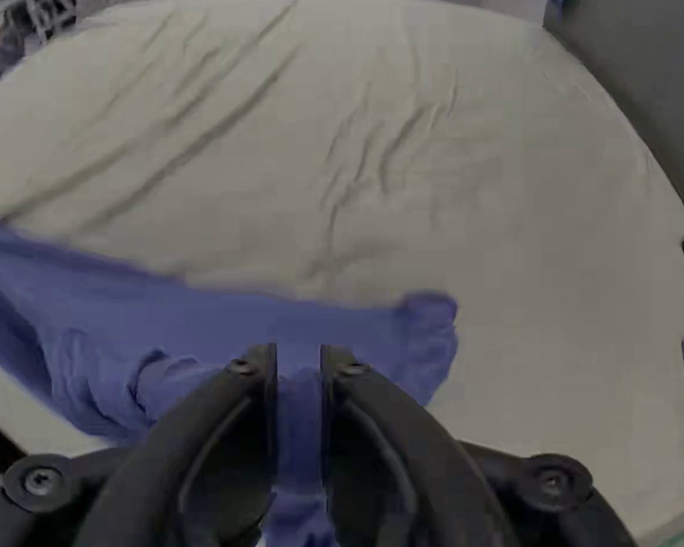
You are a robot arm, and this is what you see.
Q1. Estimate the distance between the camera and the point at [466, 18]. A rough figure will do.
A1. approximately 811 millimetres

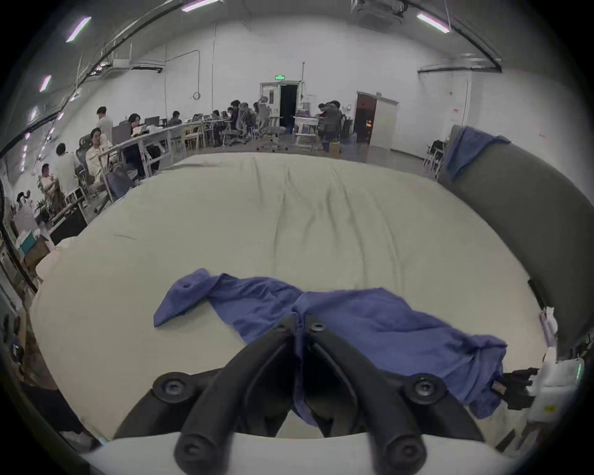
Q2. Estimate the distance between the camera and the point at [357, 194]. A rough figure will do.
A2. approximately 634 millimetres

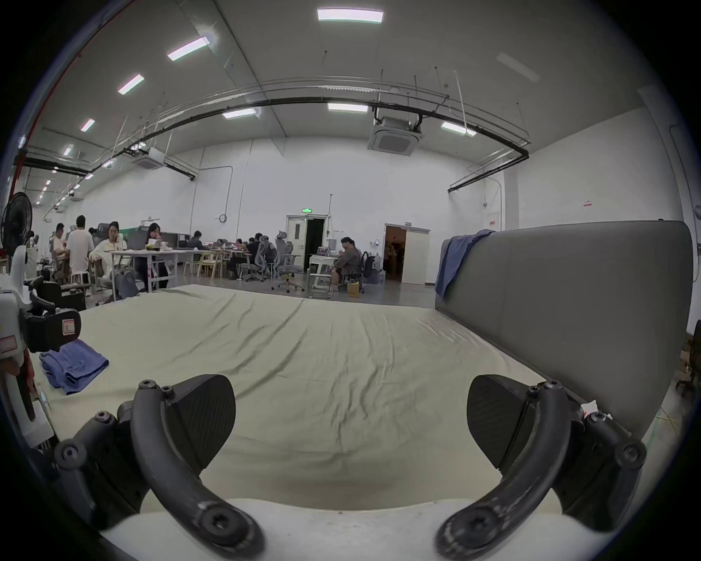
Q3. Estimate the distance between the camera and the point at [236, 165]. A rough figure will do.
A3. approximately 6597 millimetres

